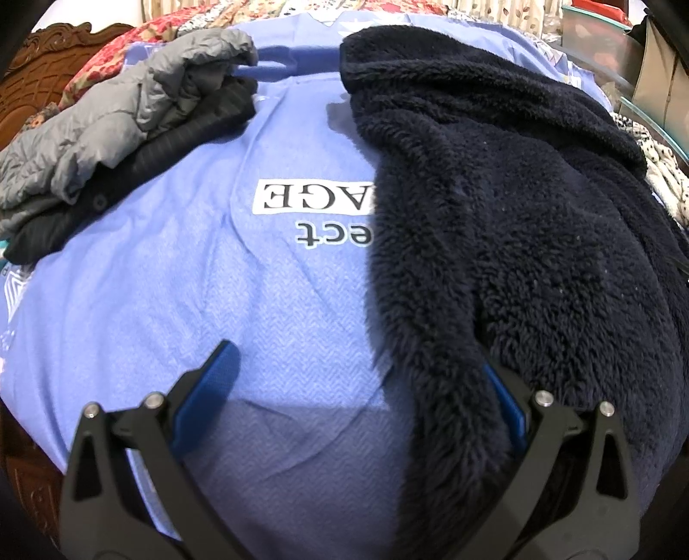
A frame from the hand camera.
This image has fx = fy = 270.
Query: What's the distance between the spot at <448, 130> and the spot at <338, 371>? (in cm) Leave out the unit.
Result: 17.8
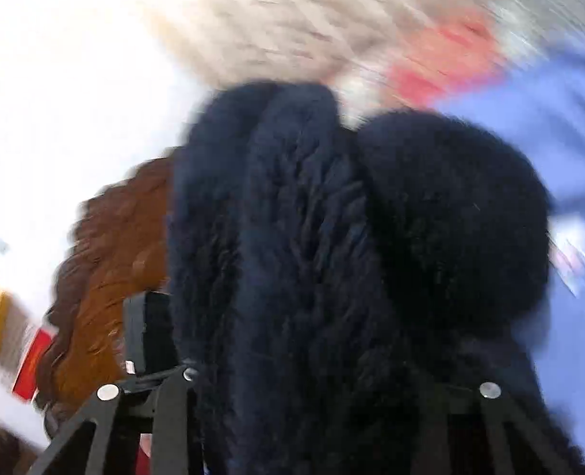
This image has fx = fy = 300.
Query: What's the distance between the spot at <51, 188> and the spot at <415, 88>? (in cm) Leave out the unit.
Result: 133.0
